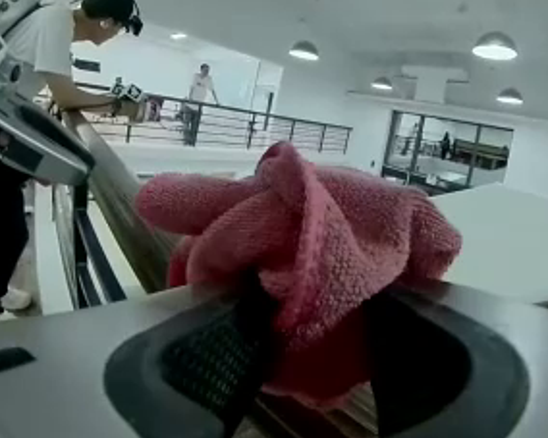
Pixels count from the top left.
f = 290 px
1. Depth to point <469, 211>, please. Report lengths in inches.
I'd estimate 54.7 in.
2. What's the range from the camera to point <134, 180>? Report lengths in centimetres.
Its depth is about 42.7 cm.
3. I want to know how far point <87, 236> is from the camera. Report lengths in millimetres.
It's 689 mm away.
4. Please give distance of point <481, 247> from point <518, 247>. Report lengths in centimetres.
It's about 18.9 cm.
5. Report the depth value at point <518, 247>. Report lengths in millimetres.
Around 1227 mm.
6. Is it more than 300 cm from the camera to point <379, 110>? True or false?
True
